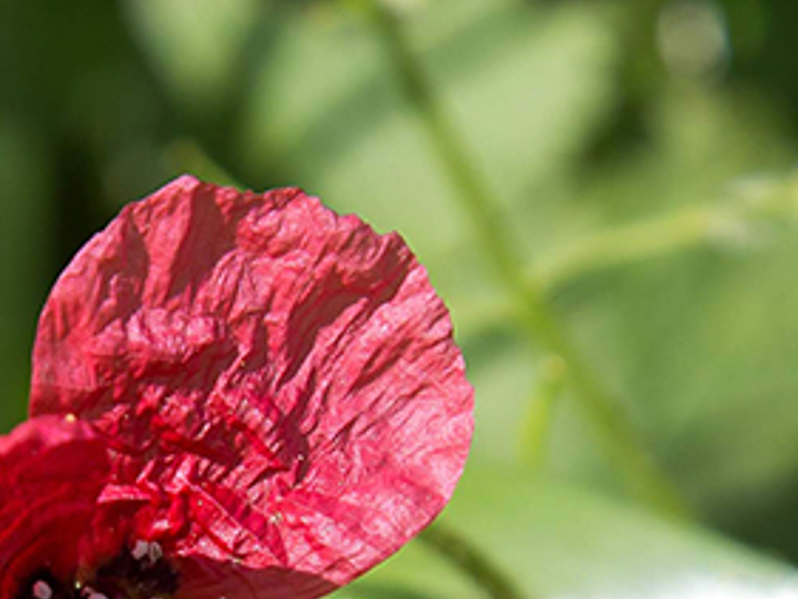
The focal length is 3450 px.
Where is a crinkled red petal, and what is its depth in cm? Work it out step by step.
Position in the image: (259, 378)
Opposite edges: (83, 248), (435, 515)
Span in the image = sqrt((435 - 83)**2 + (515 - 248)**2) = 442 px
Real span ~ 2.5 cm
Distance from the camera = focal length * real span / span in the image = 3450 * 2.5 / 442 = 19.5 cm
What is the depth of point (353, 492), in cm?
19.9
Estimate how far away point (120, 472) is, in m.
0.206
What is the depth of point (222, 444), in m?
0.202
